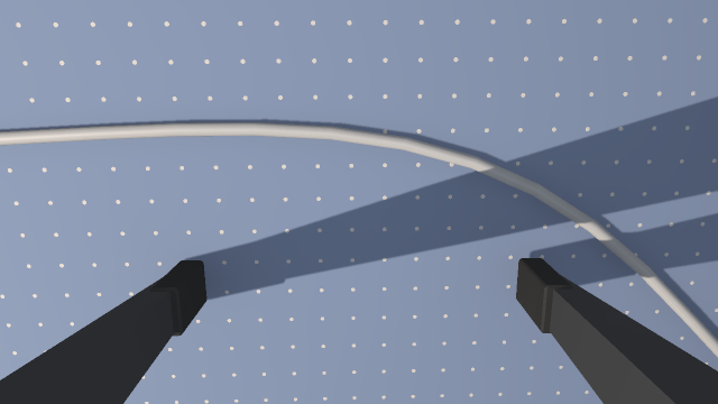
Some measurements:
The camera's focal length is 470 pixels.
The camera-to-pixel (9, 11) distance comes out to 10.8 cm.
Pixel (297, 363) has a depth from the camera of 13.3 cm.
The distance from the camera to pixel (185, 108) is 11.5 cm.
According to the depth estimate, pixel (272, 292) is 12.8 cm from the camera.
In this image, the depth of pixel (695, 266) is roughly 12.9 cm.
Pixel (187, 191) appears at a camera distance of 12.0 cm.
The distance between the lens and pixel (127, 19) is 11.0 cm.
